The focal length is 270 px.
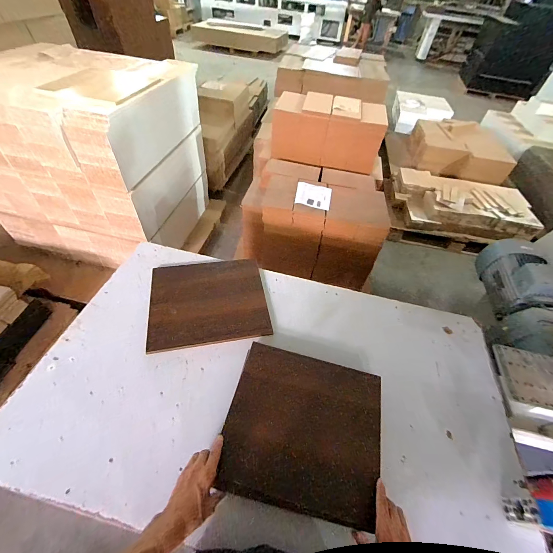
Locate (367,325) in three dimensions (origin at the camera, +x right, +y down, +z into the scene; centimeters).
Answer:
(27.0, 14.3, 79.7)

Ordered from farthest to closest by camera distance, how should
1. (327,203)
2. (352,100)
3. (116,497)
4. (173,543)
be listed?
(352,100) → (327,203) → (116,497) → (173,543)

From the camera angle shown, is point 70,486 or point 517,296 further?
point 517,296

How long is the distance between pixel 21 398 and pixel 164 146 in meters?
1.417

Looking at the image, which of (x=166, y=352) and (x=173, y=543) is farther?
(x=166, y=352)

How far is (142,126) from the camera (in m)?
1.360

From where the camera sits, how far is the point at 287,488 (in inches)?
21.79

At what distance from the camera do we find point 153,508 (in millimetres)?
555

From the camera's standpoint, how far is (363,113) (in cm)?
172.0

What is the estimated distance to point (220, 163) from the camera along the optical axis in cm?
262.1

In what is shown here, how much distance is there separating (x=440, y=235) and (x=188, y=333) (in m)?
2.547

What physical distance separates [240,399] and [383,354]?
410mm

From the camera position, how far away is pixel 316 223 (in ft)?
4.831

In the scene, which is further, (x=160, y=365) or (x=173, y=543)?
(x=160, y=365)

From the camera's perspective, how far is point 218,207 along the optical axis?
256.0 centimetres

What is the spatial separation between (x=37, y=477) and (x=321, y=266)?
1.381 meters

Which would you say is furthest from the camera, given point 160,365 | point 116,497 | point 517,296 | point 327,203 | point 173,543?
point 327,203

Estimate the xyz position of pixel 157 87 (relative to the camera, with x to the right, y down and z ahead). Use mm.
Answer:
(-634, -1012, 1441)

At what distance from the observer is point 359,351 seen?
76.6 cm

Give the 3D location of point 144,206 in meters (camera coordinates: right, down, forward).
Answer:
(-0.736, -0.388, 1.505)

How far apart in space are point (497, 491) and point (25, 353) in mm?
2058

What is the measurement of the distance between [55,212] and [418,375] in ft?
6.715

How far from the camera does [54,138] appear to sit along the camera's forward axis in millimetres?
1197
